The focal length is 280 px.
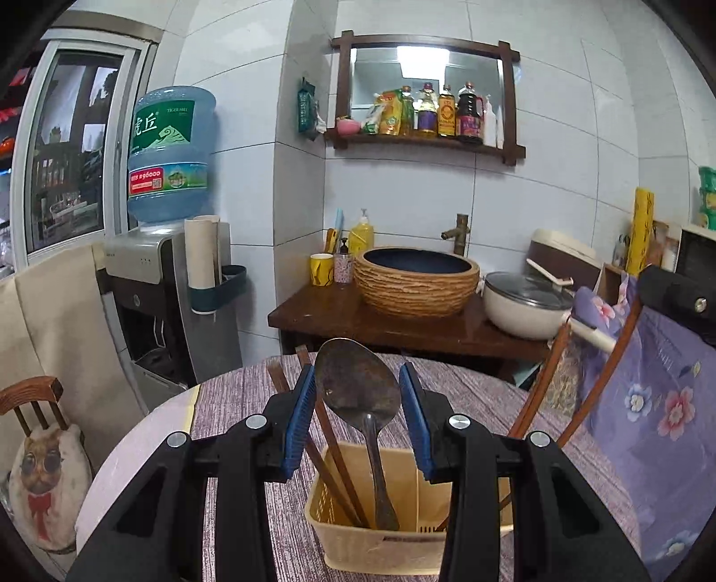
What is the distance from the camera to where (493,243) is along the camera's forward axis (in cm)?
97.4

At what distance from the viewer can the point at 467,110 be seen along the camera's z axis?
72.7cm

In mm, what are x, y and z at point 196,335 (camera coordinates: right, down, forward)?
(-446, 96, 656)

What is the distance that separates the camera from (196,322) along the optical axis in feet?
2.123

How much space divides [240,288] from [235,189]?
29.7cm

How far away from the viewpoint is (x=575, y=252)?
69.7 centimetres

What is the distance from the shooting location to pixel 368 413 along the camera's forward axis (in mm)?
116

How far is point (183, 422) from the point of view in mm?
335

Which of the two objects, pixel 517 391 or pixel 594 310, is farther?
pixel 594 310

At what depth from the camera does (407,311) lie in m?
0.704

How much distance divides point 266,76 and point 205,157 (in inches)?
11.66

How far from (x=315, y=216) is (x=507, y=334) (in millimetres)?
780

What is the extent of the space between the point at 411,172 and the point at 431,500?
3.343 ft

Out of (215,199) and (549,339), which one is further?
(215,199)

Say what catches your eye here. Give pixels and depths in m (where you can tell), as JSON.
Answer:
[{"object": "floral cover", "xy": [662, 394]}, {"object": "metal spoon", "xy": [358, 389], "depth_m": 0.118}, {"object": "woven basin", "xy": [415, 281], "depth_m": 0.654}, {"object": "water dispenser", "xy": [170, 286]}, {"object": "wooden counter", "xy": [358, 318], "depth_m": 0.747}, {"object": "purple-clothed table", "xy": [470, 403], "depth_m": 0.432}]

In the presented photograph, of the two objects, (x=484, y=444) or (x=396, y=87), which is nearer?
(x=484, y=444)

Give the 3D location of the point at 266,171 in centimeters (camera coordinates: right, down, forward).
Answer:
(-25.3, -35.6, 66.7)

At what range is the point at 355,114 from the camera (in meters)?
0.916
